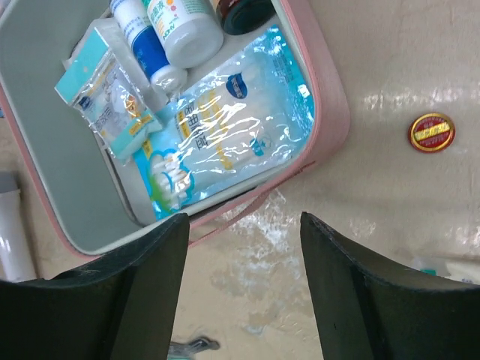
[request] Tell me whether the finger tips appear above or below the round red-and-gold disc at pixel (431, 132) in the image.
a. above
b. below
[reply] b. below
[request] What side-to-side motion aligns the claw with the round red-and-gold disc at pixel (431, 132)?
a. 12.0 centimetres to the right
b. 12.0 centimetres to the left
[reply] a. 12.0 centimetres to the right
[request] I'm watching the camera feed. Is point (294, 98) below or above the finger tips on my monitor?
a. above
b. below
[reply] a. above
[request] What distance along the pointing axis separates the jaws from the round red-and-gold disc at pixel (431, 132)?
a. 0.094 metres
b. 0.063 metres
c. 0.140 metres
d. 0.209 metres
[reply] b. 0.063 metres
